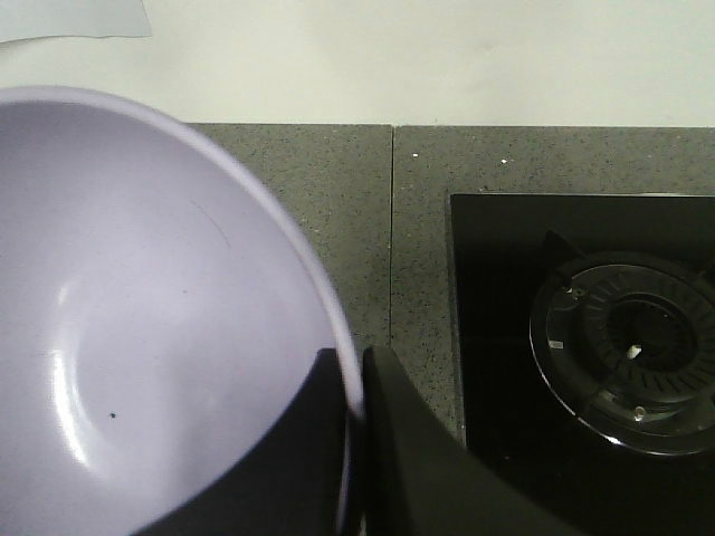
closest to lens, the point at column 266, row 242 or the point at column 188, row 55	The point at column 266, row 242
lens-to-point at column 440, row 26 distance	0.521 m
the point at column 626, row 140 depth from viewpoint	0.595 m
depth reading for the point at column 184, row 111	0.627 m
Euclidean the point at column 188, row 55–the point at column 440, row 26	0.253 m
range the point at column 626, row 140 to the point at column 266, row 242	0.563 m
depth reading for the point at column 440, row 372	0.456 m
the point at column 456, row 322 depth estimate	0.482 m
